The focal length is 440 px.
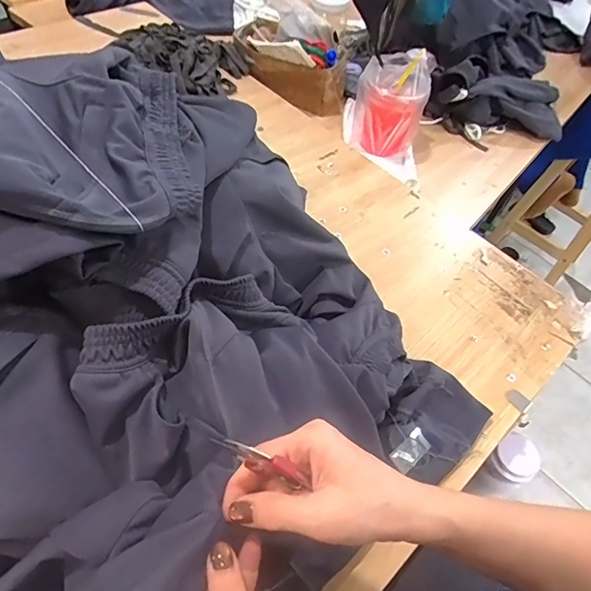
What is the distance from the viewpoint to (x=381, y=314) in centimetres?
51.1

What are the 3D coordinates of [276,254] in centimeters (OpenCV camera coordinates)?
(-2.1, -4.6, 48.6)

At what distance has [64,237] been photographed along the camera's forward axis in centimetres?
31.3

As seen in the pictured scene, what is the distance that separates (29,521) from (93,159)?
284mm

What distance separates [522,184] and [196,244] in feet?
4.698

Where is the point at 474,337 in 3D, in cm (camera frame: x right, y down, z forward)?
(24.0, 5.6, 59.0)

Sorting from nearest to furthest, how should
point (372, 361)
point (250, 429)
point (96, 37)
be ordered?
point (250, 429)
point (372, 361)
point (96, 37)

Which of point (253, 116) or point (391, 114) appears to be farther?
point (391, 114)

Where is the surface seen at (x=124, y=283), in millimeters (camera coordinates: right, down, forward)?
(-137, -10, 352)

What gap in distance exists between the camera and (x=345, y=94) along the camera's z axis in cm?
97.6

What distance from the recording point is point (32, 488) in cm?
31.3

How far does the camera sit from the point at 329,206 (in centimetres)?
71.5

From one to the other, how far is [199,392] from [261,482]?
102 mm

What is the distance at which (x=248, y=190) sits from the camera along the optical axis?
0.449 metres

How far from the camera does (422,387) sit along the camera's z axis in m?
0.506

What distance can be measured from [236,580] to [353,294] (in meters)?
0.350

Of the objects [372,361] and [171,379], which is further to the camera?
[372,361]

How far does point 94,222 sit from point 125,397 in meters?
0.131

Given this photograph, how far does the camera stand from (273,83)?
914 millimetres

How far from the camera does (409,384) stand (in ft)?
1.701

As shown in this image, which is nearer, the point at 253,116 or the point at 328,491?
the point at 328,491

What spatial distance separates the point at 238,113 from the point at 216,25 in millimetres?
772

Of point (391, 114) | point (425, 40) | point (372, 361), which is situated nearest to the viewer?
point (372, 361)
